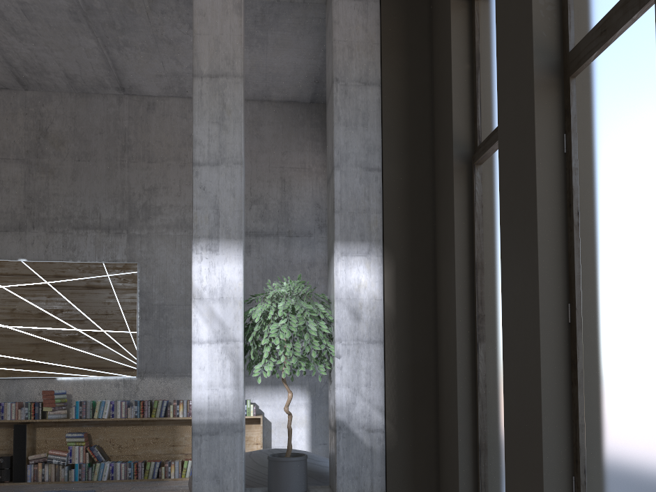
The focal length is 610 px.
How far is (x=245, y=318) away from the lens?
4974 mm

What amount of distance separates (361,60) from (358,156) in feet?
2.69

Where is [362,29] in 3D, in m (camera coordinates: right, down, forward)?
(0.29, -1.79, 5.49)

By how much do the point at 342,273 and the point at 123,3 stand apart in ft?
12.5

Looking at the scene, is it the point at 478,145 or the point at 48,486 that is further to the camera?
the point at 48,486

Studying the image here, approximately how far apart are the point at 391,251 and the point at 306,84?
13.2ft

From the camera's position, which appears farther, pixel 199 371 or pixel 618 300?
pixel 199 371

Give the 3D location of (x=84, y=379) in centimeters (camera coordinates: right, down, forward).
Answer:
(-319, 174, 785)

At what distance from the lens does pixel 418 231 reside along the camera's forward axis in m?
5.19

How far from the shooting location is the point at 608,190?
9.90ft

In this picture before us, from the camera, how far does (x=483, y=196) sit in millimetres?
4688

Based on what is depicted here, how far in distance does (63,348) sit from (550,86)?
6735 millimetres

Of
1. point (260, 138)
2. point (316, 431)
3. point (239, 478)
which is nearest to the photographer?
point (239, 478)

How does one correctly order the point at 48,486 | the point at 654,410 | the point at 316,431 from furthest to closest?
1. the point at 316,431
2. the point at 48,486
3. the point at 654,410

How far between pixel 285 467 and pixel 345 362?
100 cm

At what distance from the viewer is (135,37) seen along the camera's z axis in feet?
24.0

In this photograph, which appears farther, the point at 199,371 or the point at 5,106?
the point at 5,106

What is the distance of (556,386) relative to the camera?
314cm

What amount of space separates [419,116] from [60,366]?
552 cm

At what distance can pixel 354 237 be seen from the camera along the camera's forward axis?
16.8ft

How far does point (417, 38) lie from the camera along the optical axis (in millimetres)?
5526

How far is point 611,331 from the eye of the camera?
289 cm

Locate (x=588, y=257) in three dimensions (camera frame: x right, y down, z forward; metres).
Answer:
(1.33, 0.06, 3.14)
